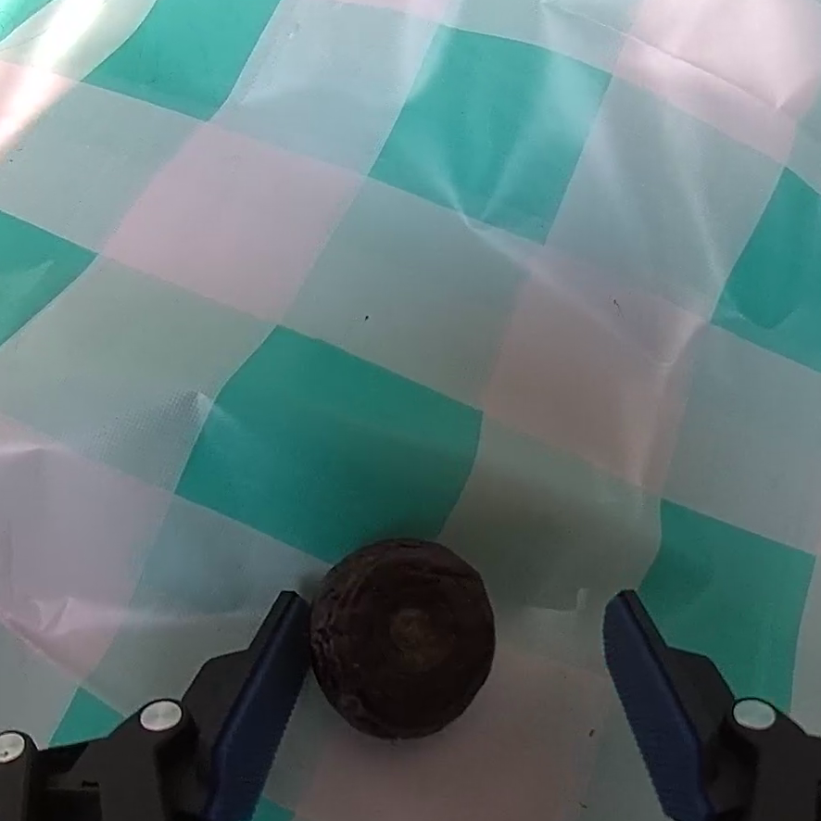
Of the dark round fruit and the checked tablecloth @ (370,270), which is a longer way from the camera?
(A) the checked tablecloth
(B) the dark round fruit
(A)
Jaw opening for the dark round fruit?
(A) 3.5 centimeters
(B) 1.6 centimeters
(A)
